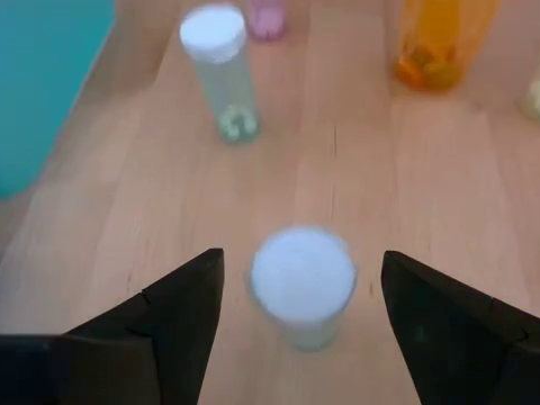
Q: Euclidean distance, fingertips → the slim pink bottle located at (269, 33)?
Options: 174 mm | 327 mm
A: 174 mm
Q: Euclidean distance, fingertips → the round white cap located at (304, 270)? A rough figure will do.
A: 17 mm
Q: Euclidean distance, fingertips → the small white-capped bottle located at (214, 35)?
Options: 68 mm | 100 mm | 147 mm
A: 100 mm
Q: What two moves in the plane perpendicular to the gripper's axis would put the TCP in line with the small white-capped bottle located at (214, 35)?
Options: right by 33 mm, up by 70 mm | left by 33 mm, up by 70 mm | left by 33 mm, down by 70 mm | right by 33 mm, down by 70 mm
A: left by 33 mm, up by 70 mm
